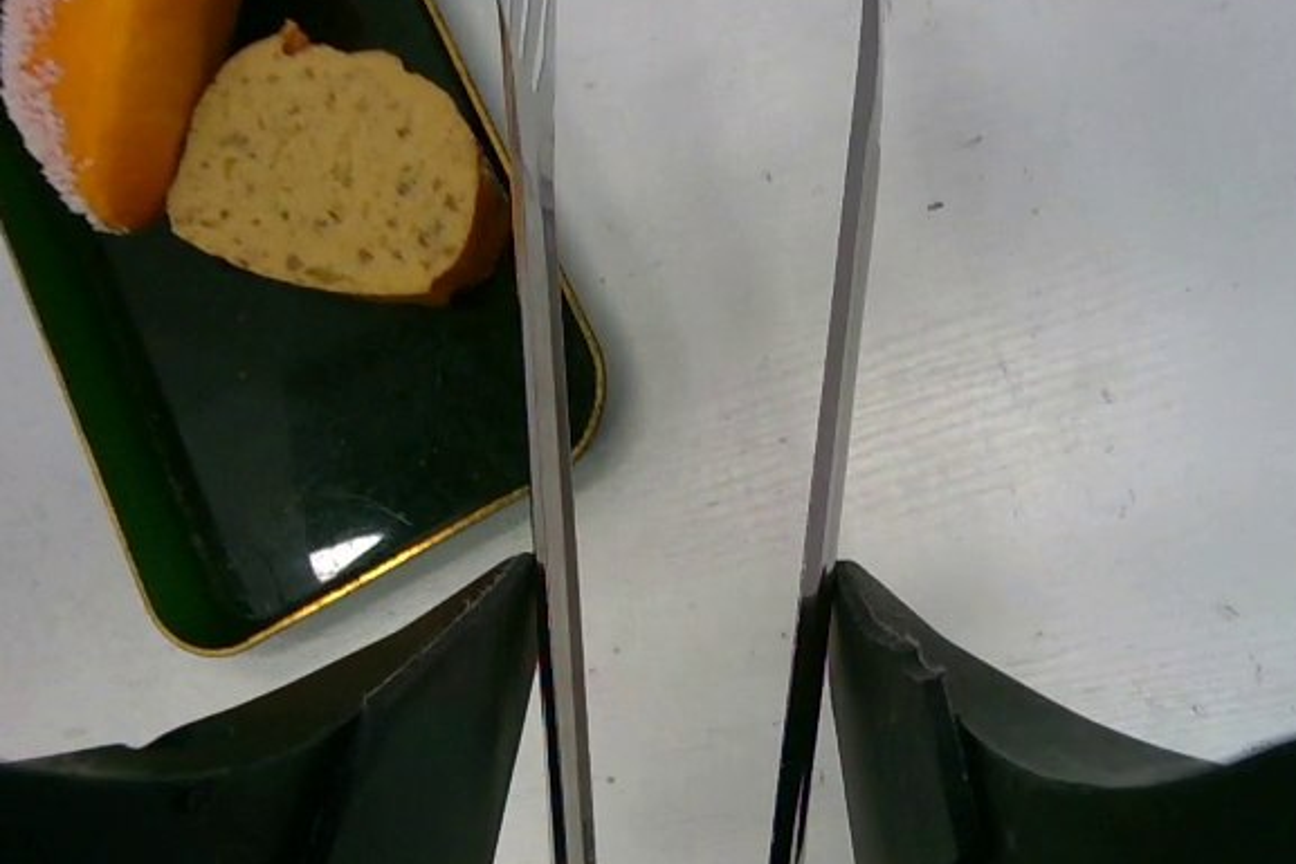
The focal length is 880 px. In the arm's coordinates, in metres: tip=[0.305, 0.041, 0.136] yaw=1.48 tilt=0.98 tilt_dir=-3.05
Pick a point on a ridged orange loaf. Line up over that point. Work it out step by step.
Ridged orange loaf: at (117, 21)
Where the gripper would land: (800, 568)
Error right in the picture: about -0.194 m
Error up in the picture: about 0.162 m
Picture right, in the arm's axes = (cos(yaw), sin(yaw)) = (cos(1.48), sin(1.48)) = (0.091, 0.996)
Picture up, in the arm's axes = (-sin(yaw), cos(yaw)) = (-0.996, 0.091)
Move = error right * picture right + error up * picture up = -0.194 * (0.091, 0.996) + 0.162 * (-0.996, 0.091) = (-0.179, -0.178) m
New position = tip + move = (0.305, 0.041) + (-0.179, -0.178) = (0.126, -0.137) m
Length of the move = sqrt((-0.179)^2 + (-0.178)^2) = 0.252 m
Lined up before the move (within 0.02 m)? 0.252 >= 0.02, so no
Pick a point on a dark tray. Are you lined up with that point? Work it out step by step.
Dark tray: at (293, 438)
Where the gripper would land: (800, 568)
Error right in the picture: about -0.177 m
Error up in the picture: about 0.042 m
Picture right, in the arm's axes = (cos(yaw), sin(yaw)) = (cos(1.48), sin(1.48)) = (0.091, 0.996)
Picture up, in the arm's axes = (-sin(yaw), cos(yaw)) = (-0.996, 0.091)
Move = error right * picture right + error up * picture up = -0.177 * (0.091, 0.996) + 0.042 * (-0.996, 0.091) = (-0.058, -0.172) m
New position = tip + move = (0.305, 0.041) + (-0.058, -0.172) = (0.247, -0.131) m
Length of the move = sqrt((-0.058)^2 + (-0.172)^2) = 0.182 m
Lined up (within 0.02 m)? 0.182 >= 0.02, so no
